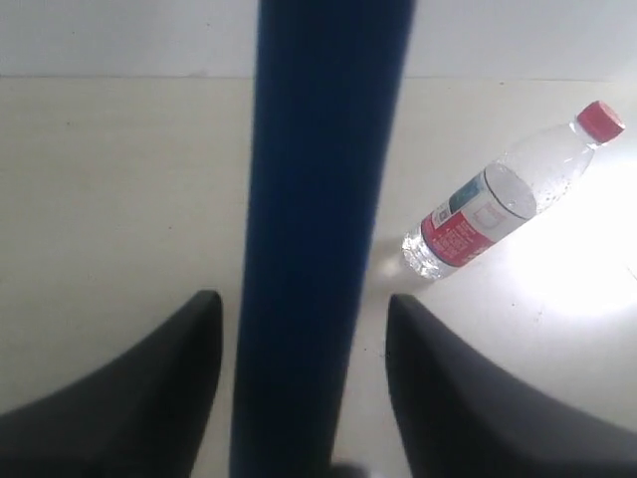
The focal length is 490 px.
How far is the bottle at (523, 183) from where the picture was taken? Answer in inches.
16.4 inches
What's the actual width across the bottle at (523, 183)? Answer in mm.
59 millimetres
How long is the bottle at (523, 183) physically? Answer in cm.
22.5 centimetres
